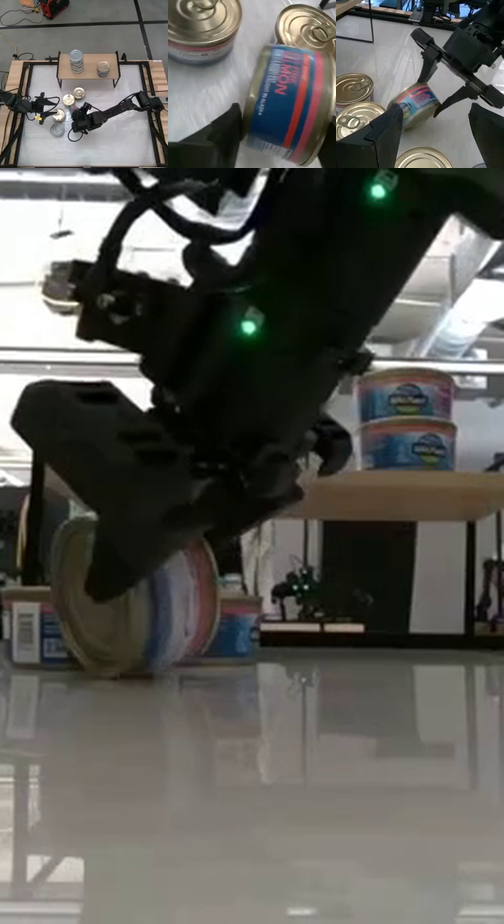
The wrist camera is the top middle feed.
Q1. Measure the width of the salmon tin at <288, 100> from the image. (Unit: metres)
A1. Approximately 0.046 m.

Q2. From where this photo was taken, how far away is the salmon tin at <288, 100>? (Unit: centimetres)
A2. Approximately 8.2 cm.

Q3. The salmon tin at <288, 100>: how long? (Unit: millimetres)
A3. 72 mm end to end.

